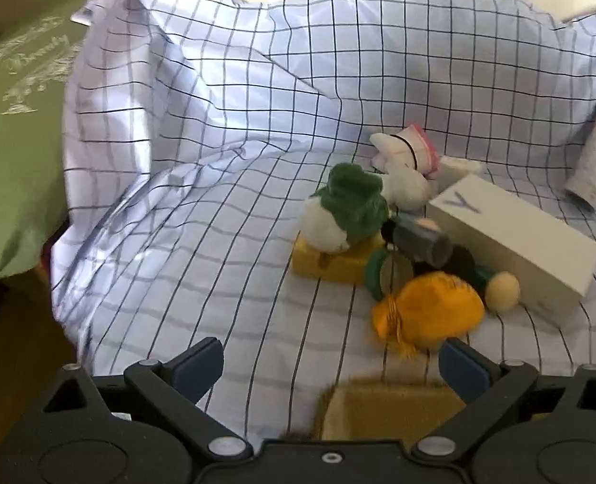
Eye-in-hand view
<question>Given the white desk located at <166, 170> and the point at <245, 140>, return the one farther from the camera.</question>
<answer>No white desk in view</answer>
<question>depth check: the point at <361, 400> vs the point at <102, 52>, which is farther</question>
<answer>The point at <102, 52></answer>
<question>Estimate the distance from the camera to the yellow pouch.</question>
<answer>0.237 m</answer>
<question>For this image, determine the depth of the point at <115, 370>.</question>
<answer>0.274 m</answer>
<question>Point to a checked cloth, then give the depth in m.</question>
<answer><216, 244>, 0.371 m</answer>
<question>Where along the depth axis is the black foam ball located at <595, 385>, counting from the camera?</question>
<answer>Black foam ball not found</answer>
